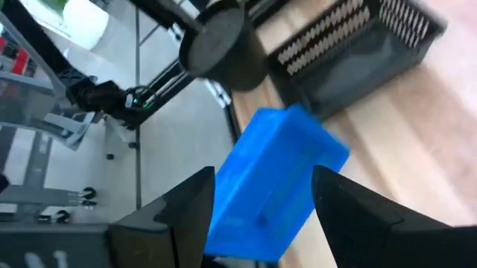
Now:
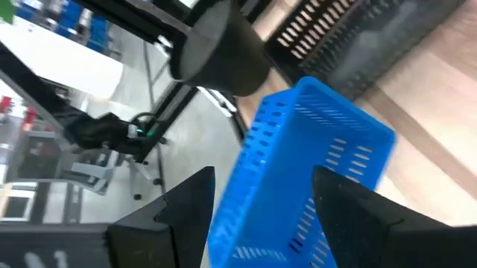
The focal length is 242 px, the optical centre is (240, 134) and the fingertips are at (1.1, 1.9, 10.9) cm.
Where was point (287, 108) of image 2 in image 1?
[276, 124]
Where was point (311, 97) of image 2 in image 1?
[295, 120]
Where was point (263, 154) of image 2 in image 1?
[255, 155]
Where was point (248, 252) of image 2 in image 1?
[230, 221]
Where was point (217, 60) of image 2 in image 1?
[225, 63]
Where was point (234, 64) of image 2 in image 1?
[238, 67]
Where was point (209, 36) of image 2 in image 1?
[219, 36]
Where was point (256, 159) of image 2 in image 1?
[247, 157]
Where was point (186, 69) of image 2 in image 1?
[195, 62]
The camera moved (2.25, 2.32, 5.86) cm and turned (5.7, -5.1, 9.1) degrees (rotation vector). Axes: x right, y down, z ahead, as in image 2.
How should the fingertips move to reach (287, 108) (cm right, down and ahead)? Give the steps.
Same point in image 1: (276, 124)
Lens distortion: small
With the camera's turn undone = (276, 124) rotated by (-5.7, 5.1, -9.1) degrees = (298, 141)
Parallax in y = 141 − 108 = 33 px
Pixels from centre = 141 − 134 = 7 px
Depth = (focal length × move down − pixels from centre × move ahead) ÷ parallax = (242 × 2.32 − 7 × 5.86) ÷ 33 = (561.44 − 41.02) ÷ 33 = 520.42 ÷ 33 = 15.8 cm
Right of the camera = (x − centre x) × depth ÷ focal length = (287 − 240) × 15.8 ÷ 242 = 3.1 cm
Down from the camera = (y − centre y) × depth ÷ focal length = (108 − 134) × 15.8 ÷ 242 = -1.7 cm
From the fingertips = (right, down, depth) − fingertips = (3.1, -1.7, 15.8) − (1.1, 1.9, 10.9) = (2.0, -3.6, 4.9) cm
Between the fingers? no
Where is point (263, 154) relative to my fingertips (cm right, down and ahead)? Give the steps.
Same point in image 1: (255, 155)
Lens distortion: small
With the camera's turn undone = (255, 155) rotated by (-5.7, 5.1, -9.1) degrees = (282, 175)
Parallax in y = 175 − 154 = 21 px
Pixels from centre = 175 − 134 = 41 px
Depth = (focal length × move down − pixels from centre × move ahead) ÷ parallax = (242 × 2.32 − 41 × 5.86) ÷ 21 = (561.44 − 240.26) ÷ 21 = 321.18 ÷ 21 = 15.3 cm
Right of the camera = (x − centre x) × depth ÷ focal length = (263 − 240) × 15.3 ÷ 242 = 1.5 cm
Down from the camera = (y − centre y) × depth ÷ focal length = (154 − 134) × 15.3 ÷ 242 = 1.3 cm
From the fingertips = (right, down, depth) − fingertips = (1.5, 1.3, 15.3) − (1.1, 1.9, 10.9) = (0.4, -0.6, 4.4) cm
Between the fingers? no
